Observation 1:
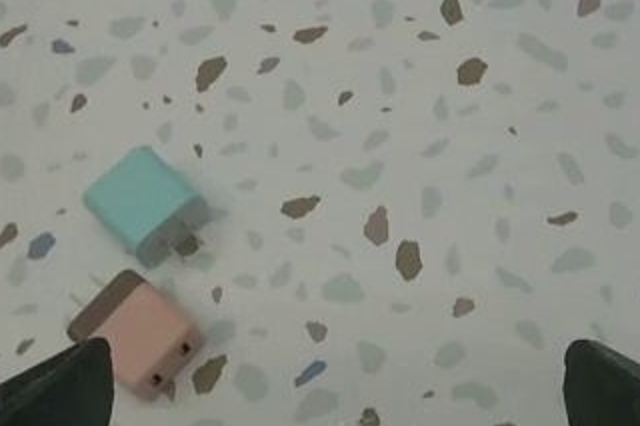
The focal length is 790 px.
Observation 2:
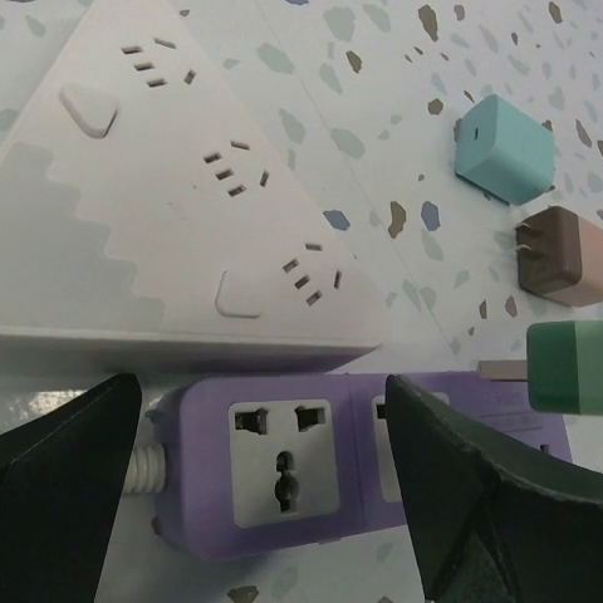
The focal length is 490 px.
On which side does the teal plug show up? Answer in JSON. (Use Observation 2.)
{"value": "right"}
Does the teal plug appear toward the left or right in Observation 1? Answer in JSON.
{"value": "left"}
